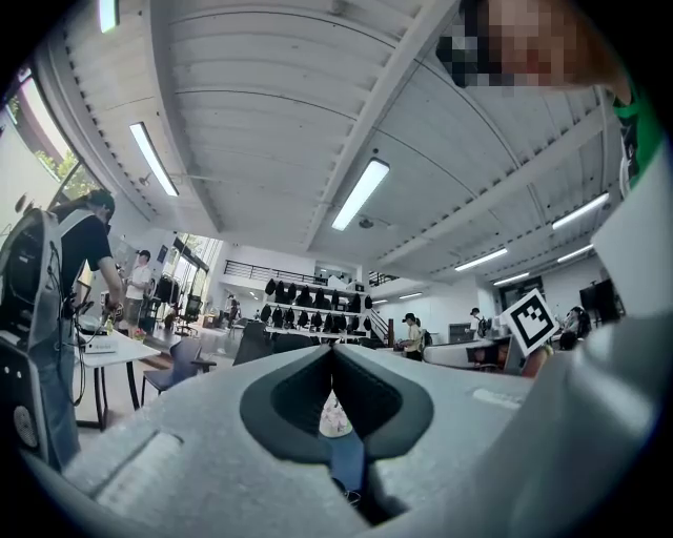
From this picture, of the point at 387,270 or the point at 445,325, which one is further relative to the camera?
the point at 445,325

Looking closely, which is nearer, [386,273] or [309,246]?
[309,246]

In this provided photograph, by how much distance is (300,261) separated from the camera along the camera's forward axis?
5208 millimetres

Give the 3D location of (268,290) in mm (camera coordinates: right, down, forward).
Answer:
(-1079, 392, 2493)

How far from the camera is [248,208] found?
2460 millimetres

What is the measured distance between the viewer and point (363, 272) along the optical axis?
3.849 meters

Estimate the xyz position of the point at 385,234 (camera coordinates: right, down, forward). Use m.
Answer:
(0.995, -0.624, 2.976)

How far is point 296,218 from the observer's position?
2.681 meters

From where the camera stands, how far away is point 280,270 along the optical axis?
4974 millimetres

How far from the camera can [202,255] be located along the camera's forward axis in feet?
14.561

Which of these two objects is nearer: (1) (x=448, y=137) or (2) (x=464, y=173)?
(1) (x=448, y=137)

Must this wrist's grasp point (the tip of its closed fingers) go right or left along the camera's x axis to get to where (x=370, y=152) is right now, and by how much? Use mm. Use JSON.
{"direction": "right", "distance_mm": 389}

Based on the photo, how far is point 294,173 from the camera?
1.824 meters

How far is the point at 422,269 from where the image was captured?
14.491ft

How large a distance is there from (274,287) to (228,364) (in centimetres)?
186.7

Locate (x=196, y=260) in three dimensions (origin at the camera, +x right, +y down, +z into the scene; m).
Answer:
(-4.514, -0.221, 4.241)

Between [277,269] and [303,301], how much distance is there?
2630mm

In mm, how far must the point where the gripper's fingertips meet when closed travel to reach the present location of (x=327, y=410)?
529

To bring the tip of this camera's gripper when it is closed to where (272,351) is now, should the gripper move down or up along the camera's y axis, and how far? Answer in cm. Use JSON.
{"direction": "down", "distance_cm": 63.0}

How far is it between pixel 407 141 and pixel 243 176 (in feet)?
6.744

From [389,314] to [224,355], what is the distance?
5714 millimetres

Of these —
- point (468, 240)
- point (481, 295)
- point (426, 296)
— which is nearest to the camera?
point (468, 240)

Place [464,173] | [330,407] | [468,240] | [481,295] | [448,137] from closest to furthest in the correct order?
[330,407] → [448,137] → [464,173] → [468,240] → [481,295]

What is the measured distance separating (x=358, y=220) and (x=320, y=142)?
4.678 ft

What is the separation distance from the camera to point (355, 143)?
1256 mm

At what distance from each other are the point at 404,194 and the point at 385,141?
2.784 feet

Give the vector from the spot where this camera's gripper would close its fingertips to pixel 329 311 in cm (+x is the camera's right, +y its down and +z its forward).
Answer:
(-9.1, 76.0, 270.6)
